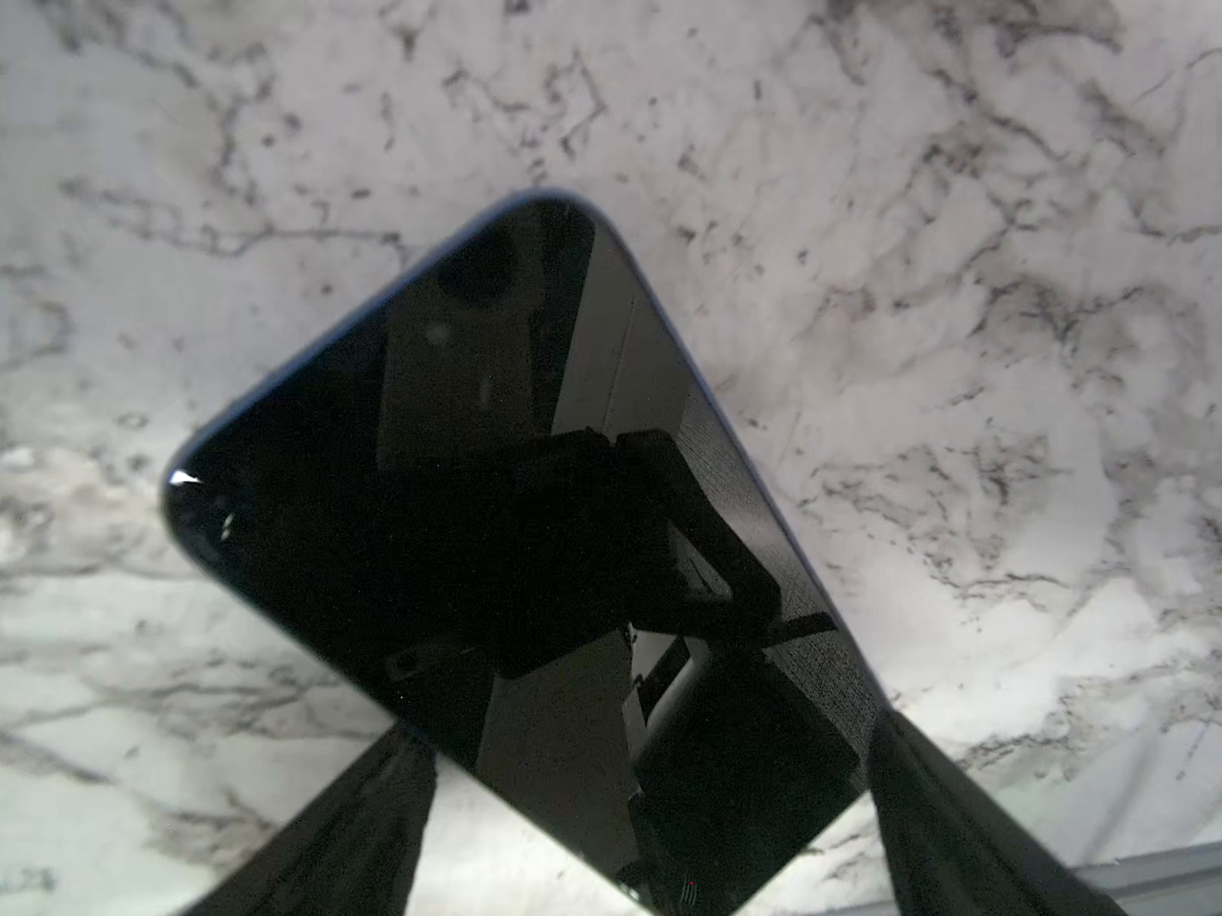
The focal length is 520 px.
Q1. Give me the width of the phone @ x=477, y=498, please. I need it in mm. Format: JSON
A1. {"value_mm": 73}

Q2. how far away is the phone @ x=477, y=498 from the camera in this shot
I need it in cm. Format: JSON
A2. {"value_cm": 8.1}

